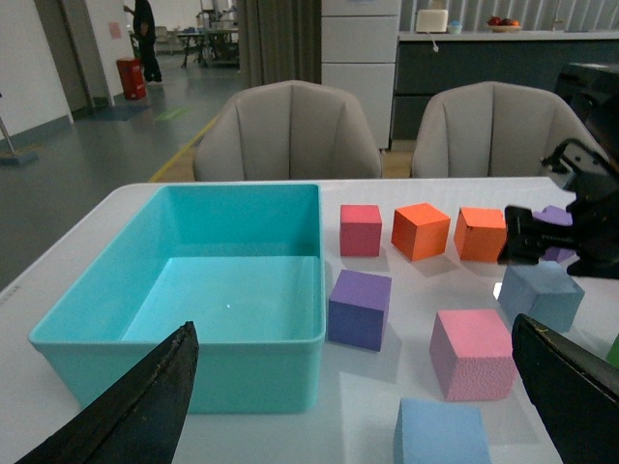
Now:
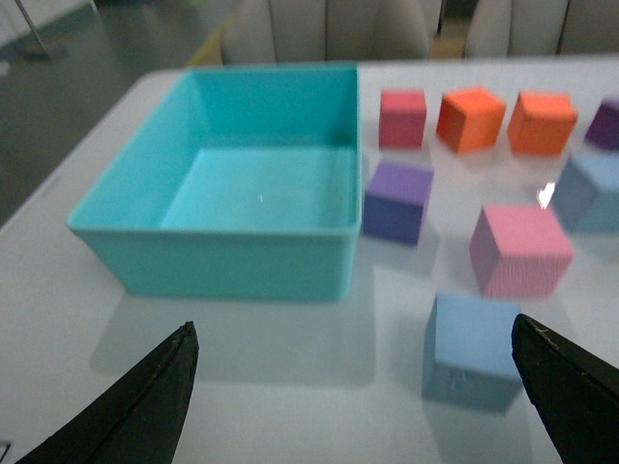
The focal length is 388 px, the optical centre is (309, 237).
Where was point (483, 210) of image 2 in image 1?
[438, 314]
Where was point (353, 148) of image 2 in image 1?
[317, 257]
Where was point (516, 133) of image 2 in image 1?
[462, 243]
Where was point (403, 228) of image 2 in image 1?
[366, 334]
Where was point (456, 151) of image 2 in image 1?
[410, 259]
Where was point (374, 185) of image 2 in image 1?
[337, 292]
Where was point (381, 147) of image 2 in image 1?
[342, 255]
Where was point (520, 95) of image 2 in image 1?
[461, 210]
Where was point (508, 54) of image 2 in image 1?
[448, 175]
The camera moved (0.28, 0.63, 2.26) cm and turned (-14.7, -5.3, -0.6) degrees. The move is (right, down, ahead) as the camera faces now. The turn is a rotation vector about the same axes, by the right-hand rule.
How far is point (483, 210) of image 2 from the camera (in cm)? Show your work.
Match in image 1: (438, 314)
Lens distortion: small
Without the rotation = (438, 314) rotated by (14.7, 5.3, 0.6) degrees = (476, 216)
Shift in x = 476 - 483 = -7 px, too small to triangulate
Estimated depth ≈ 34.8 cm
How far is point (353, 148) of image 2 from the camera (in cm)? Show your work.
Match in image 1: (317, 257)
Lens distortion: small
Without the rotation = (317, 257) rotated by (14.7, 5.3, 0.6) degrees = (354, 156)
Shift in y = 156 - 148 = 8 px, too small to triangulate
Estimated depth ≈ 54.0 cm
